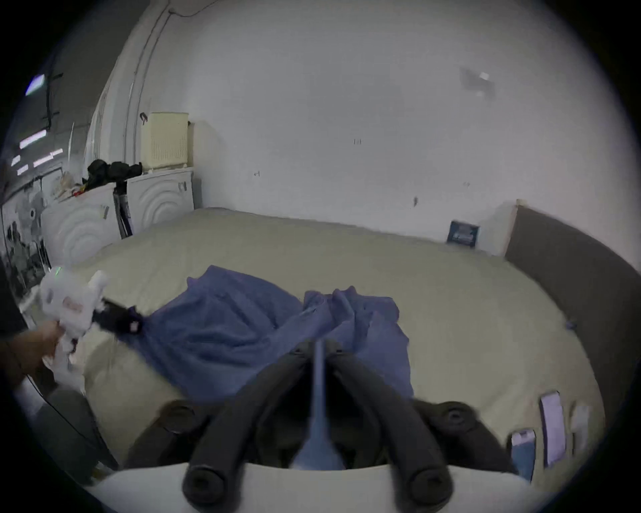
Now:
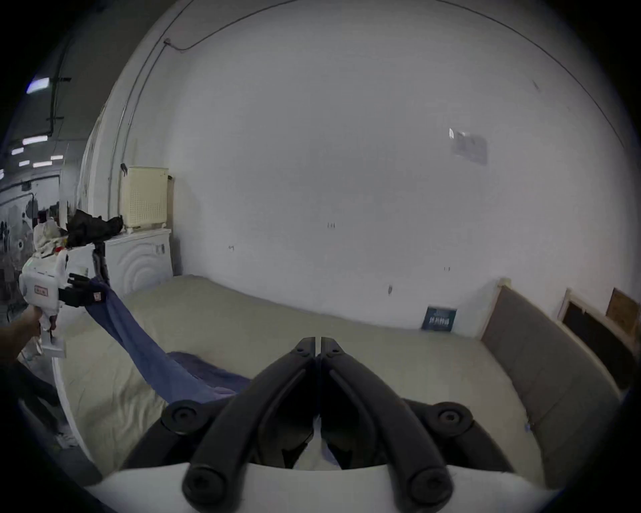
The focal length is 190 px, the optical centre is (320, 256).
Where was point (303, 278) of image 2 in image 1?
[331, 192]
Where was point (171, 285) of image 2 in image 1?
[193, 216]
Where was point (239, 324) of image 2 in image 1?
[269, 231]
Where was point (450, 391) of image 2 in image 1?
[485, 283]
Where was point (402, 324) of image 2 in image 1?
[428, 235]
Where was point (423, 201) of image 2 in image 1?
[440, 120]
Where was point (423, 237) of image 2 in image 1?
[443, 152]
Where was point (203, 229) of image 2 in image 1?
[226, 162]
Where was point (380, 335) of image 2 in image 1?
[409, 242]
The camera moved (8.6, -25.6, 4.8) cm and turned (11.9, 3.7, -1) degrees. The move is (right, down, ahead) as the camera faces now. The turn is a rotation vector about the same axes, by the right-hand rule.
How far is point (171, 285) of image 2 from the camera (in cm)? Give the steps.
In image 1: (193, 216)
Lens distortion: too large to triangulate
Depth by eye ≈ 102.1 cm
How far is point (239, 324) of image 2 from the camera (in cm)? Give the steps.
In image 1: (269, 231)
Lens distortion: too large to triangulate
Depth by eye ≈ 78.7 cm
